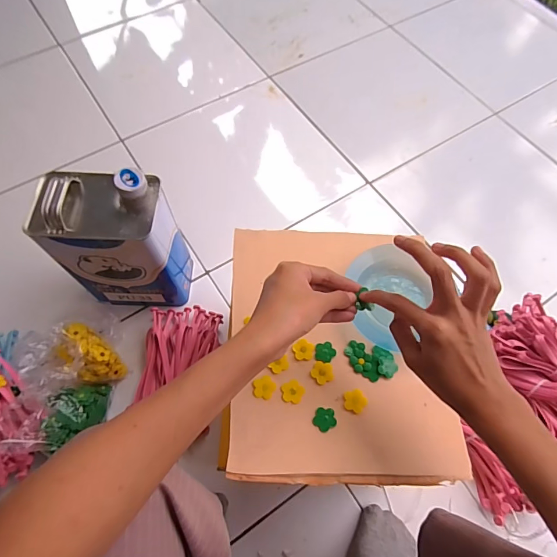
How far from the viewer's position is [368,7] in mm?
1062

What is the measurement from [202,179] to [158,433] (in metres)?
0.702

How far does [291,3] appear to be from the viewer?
41.57 inches

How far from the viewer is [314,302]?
319 millimetres

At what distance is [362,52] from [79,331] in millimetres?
921

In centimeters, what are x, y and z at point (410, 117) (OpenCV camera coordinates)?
(32.0, -39.0, 93.1)

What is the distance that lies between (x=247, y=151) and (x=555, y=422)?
0.763m

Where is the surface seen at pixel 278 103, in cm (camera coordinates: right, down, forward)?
(0.1, -41.3, 90.9)

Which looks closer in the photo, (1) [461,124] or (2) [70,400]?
(2) [70,400]

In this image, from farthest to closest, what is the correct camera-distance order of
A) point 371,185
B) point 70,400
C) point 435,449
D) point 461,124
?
point 461,124 > point 371,185 > point 70,400 > point 435,449

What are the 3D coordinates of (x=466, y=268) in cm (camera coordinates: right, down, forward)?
(14.7, -0.8, 30.1)

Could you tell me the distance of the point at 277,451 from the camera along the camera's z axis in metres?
0.381

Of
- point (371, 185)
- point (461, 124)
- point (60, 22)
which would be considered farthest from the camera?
point (60, 22)

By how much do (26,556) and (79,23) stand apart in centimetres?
164.5

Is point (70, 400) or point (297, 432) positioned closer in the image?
point (297, 432)

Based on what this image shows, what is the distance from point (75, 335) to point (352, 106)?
0.790m

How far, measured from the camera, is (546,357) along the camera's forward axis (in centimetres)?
57.0

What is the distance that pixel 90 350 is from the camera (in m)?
0.579

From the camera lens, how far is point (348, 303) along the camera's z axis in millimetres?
358

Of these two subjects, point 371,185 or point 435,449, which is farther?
point 371,185

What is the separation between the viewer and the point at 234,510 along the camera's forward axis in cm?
58.1

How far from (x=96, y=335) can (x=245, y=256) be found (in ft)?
1.032

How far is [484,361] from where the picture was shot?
306mm
